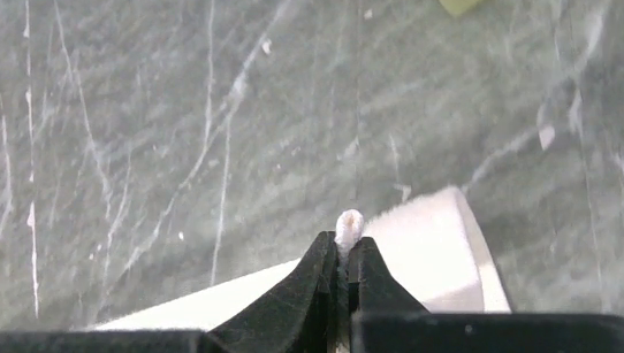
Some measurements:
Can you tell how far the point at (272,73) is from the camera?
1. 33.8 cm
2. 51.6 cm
1
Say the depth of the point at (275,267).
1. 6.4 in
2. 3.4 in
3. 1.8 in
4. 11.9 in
4
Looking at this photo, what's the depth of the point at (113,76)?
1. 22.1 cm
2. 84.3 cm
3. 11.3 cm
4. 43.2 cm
4
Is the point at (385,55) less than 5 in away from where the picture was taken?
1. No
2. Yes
1
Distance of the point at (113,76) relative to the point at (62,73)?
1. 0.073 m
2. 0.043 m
1
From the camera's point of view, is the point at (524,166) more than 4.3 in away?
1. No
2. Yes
2
